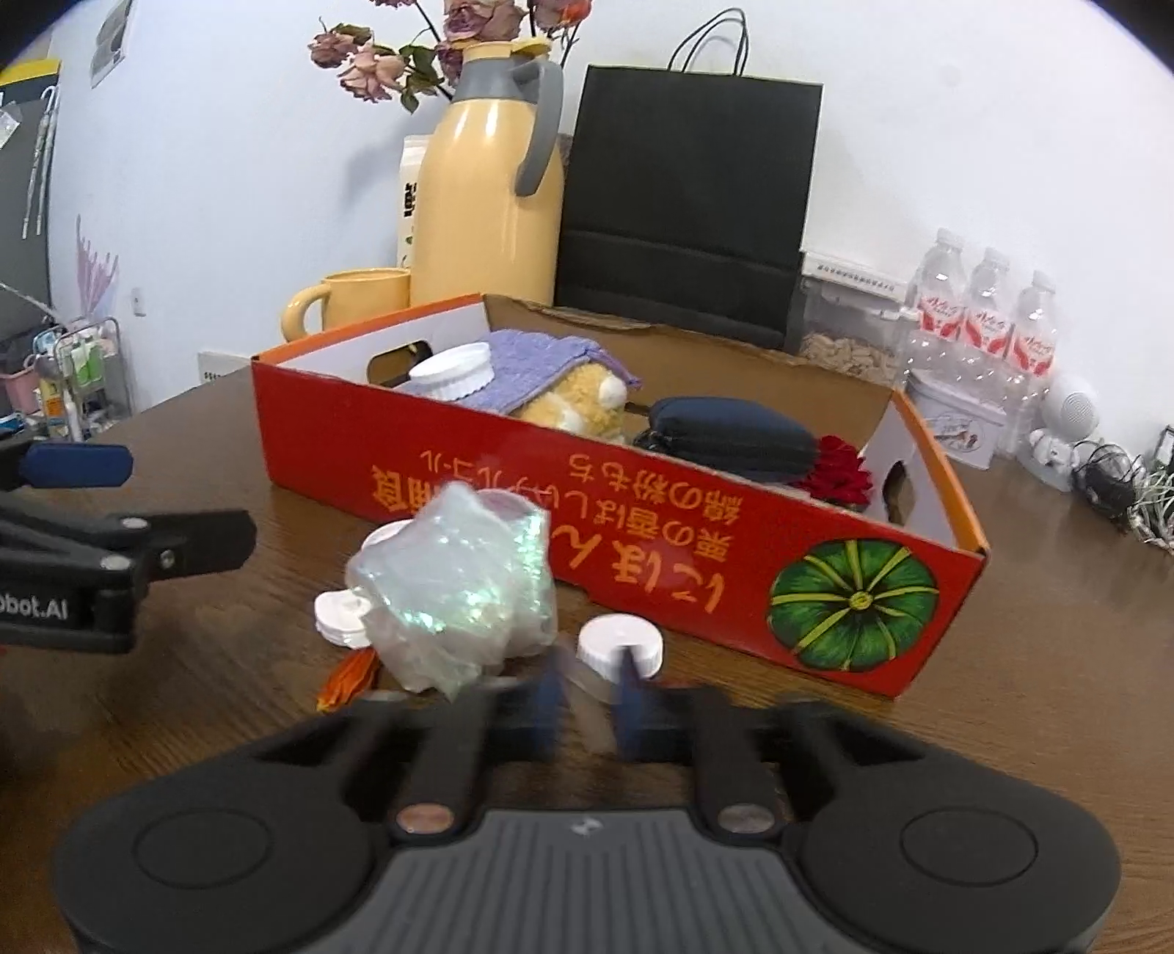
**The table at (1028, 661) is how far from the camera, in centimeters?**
The camera is 20.4 centimeters from the table at (1028, 661).

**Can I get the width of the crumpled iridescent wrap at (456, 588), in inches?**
Somewhere near 2.2 inches.

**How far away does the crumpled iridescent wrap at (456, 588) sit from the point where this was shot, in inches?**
5.4 inches or so.

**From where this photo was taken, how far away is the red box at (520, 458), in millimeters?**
Around 189 millimeters.

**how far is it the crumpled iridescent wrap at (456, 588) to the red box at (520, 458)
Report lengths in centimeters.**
Roughly 6.6 centimeters.

